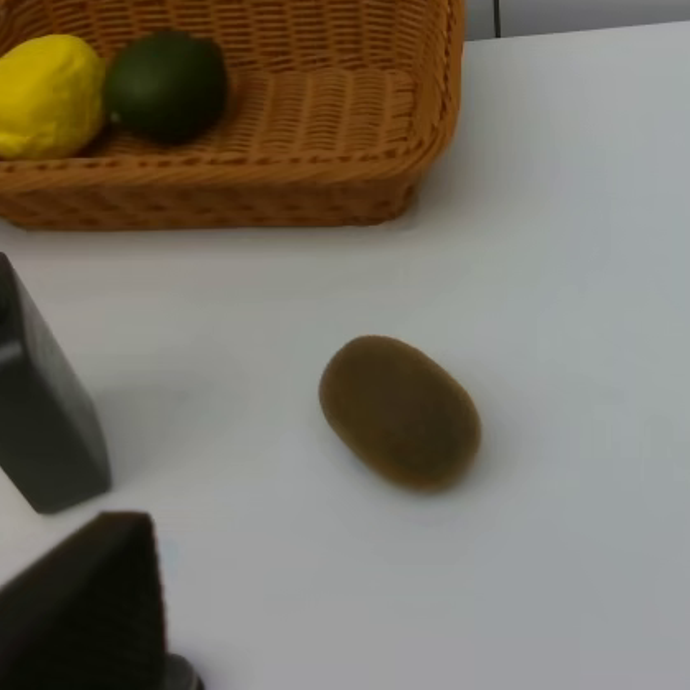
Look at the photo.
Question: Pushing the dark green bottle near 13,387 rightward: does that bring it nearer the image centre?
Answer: Yes

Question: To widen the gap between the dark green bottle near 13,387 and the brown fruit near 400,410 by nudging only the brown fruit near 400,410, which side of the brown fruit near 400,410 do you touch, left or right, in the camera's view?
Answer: Left

